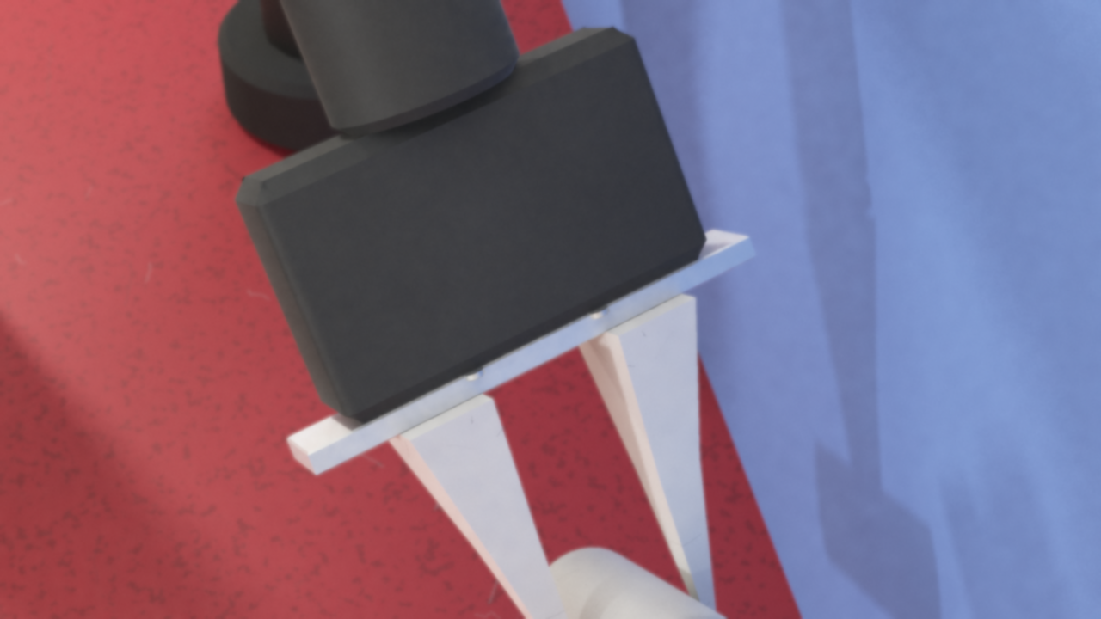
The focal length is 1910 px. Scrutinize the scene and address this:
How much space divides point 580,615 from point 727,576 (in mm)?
152

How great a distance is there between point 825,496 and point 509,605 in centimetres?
11.3

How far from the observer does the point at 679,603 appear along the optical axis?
0.461 meters

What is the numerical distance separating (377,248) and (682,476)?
0.100 m

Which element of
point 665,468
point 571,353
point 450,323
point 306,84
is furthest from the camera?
point 306,84

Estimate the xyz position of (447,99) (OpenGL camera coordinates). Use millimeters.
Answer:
(-23, 46, -419)

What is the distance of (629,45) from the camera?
444 mm

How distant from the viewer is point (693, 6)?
0.636 metres

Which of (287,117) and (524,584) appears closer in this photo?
(524,584)

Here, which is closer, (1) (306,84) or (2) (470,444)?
(2) (470,444)

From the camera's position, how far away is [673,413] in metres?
0.463

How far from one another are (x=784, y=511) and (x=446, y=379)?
0.206 m

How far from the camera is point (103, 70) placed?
0.823 meters

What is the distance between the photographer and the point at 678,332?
45.6 cm

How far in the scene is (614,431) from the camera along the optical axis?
2.199 feet

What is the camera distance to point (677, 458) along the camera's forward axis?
468 mm

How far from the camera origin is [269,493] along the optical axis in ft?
2.128

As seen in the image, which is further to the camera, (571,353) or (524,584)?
(571,353)

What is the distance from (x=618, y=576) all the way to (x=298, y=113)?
336 millimetres

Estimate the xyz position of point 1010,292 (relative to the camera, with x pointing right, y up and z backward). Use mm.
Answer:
(99, 4, -410)

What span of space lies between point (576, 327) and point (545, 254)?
0.067ft

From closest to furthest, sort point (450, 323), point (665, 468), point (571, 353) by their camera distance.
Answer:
point (450, 323) → point (665, 468) → point (571, 353)

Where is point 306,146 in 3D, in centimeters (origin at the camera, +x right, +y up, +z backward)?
(-9.9, 6.6, -77.5)
